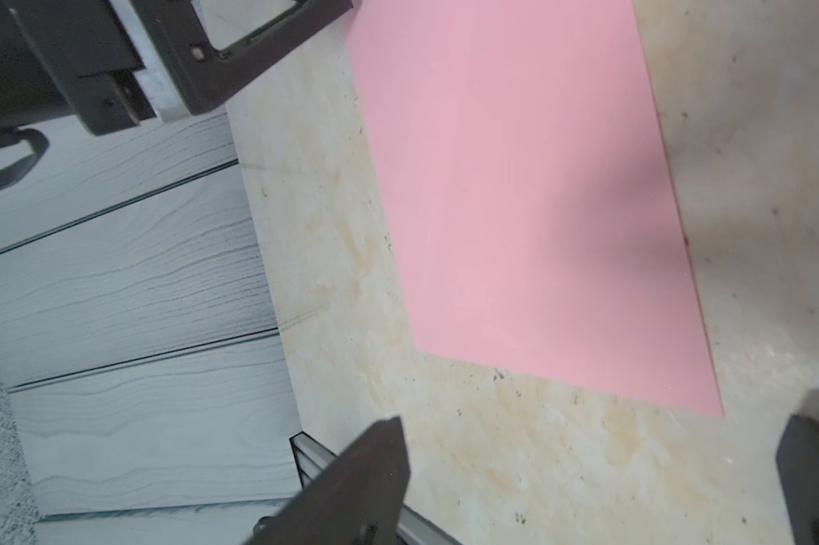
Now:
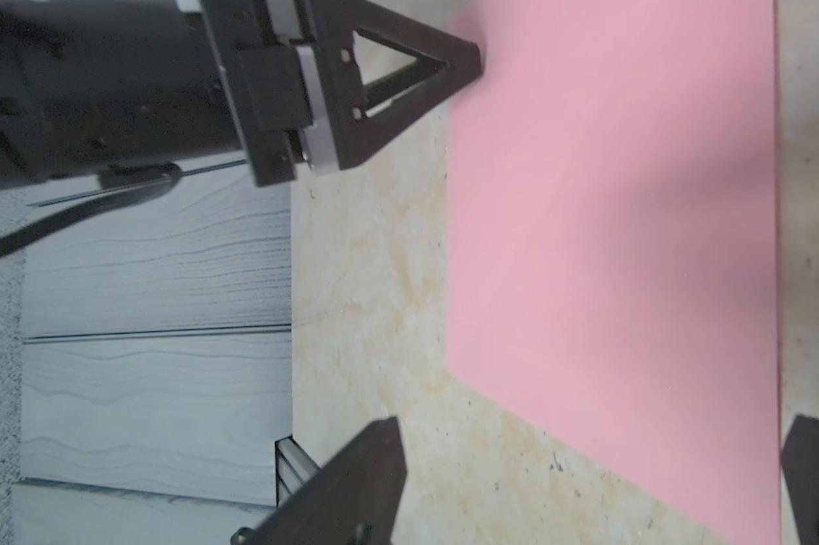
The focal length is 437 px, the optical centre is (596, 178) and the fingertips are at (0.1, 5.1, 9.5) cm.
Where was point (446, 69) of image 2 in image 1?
[310, 3]
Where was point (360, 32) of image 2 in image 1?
out of view
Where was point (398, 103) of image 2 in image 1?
[256, 43]
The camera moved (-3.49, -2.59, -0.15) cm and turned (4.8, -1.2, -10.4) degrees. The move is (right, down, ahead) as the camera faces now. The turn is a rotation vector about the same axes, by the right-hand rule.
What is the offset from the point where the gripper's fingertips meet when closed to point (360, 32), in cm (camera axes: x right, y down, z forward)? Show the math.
Match in image 1: out of view, so can't triangulate
Depth by eye: about 17.9 cm
Right of the camera: about -9.7 cm
Down from the camera: about -5.6 cm
Offset = (right, down, depth) - fingertips = (-9.7, -5.6, 17.9) - (0.1, 5.1, 9.5) = (-9.8, -10.7, 8.4) cm
Would the fingertips close on that exact spot? no
